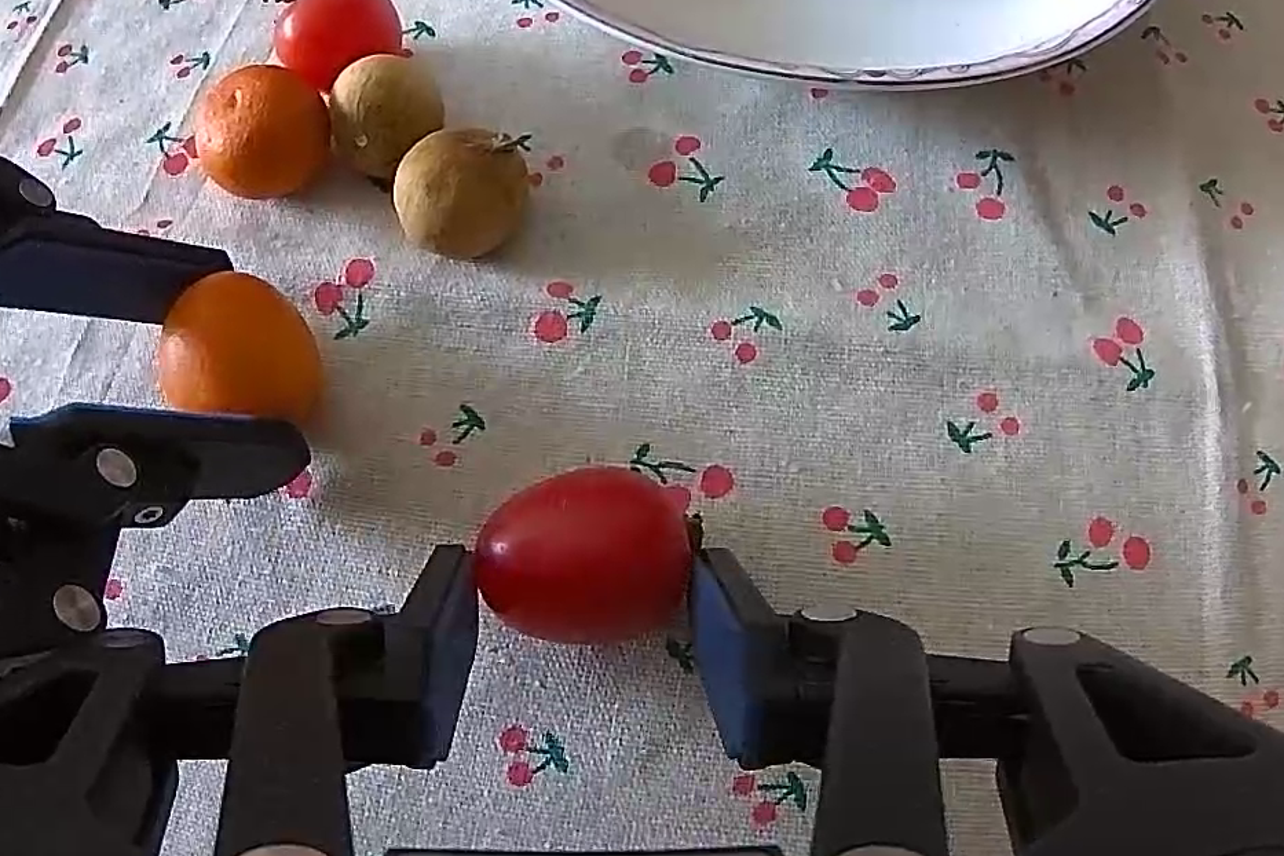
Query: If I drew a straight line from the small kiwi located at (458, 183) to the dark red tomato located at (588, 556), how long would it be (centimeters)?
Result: 8.4 centimeters
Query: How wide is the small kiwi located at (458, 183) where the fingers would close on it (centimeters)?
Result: 2.6 centimeters
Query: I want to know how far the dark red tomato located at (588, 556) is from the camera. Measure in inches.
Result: 5.4 inches
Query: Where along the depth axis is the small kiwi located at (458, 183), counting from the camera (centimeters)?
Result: 19.2 centimeters
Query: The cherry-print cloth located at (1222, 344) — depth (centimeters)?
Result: 17.4 centimeters
